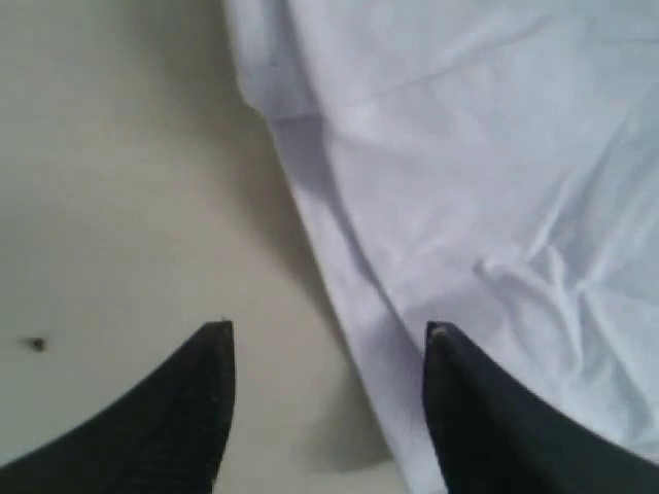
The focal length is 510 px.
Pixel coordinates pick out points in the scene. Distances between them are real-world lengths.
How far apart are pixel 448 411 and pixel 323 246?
7.4cm

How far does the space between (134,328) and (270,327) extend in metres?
0.042

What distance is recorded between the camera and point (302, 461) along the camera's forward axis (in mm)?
189

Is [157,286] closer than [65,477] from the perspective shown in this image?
No

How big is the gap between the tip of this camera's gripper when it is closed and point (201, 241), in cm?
5.9

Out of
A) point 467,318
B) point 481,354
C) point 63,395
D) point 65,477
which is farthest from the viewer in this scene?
point 467,318

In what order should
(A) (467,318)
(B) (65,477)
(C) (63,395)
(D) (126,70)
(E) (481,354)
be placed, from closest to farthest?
(B) (65,477) < (E) (481,354) < (D) (126,70) < (C) (63,395) < (A) (467,318)

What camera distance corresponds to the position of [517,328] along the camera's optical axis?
0.638 feet

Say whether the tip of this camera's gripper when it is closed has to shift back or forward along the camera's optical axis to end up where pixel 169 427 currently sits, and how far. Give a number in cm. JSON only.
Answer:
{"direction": "back", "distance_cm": 4.4}

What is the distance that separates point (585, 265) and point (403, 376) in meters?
0.082

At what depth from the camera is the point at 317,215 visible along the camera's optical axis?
0.160 metres

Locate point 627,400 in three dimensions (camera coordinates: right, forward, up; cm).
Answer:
(12.9, 22.0, -7.6)

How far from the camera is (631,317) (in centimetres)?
20.8

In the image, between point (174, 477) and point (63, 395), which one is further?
point (63, 395)

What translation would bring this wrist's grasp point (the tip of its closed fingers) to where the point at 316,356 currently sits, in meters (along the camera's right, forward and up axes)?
(-0.005, 0.056, -0.014)

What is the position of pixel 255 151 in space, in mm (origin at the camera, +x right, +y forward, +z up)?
(-21, 149, 21)

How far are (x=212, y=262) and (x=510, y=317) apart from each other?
0.112 meters

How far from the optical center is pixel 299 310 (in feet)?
0.554

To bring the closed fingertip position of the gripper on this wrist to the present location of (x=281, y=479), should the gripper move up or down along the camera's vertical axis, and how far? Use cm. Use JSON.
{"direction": "down", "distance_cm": 6.3}

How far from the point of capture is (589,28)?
161 mm

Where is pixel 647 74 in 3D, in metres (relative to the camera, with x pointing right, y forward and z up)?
(0.108, 0.173, 0.051)

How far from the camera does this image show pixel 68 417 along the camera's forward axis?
0.160 meters

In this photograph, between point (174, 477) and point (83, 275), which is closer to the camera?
point (174, 477)

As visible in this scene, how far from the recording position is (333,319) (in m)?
0.173

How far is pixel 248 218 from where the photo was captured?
6.10 inches

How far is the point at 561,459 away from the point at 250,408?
0.128 m

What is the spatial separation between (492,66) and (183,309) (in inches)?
4.81
